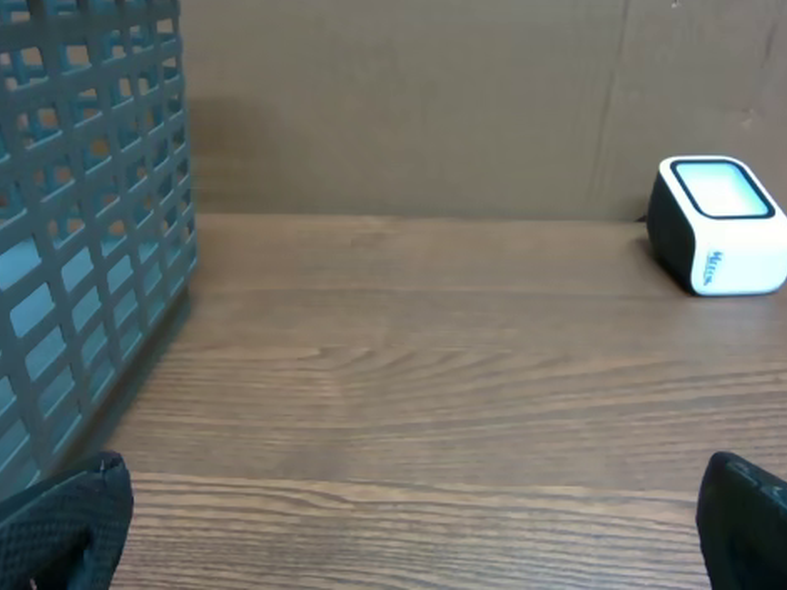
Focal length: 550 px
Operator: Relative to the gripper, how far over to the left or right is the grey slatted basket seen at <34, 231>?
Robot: Close to 15.5 centimeters left.
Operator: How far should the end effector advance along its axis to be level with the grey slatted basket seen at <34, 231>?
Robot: Roughly 14.2 centimeters.
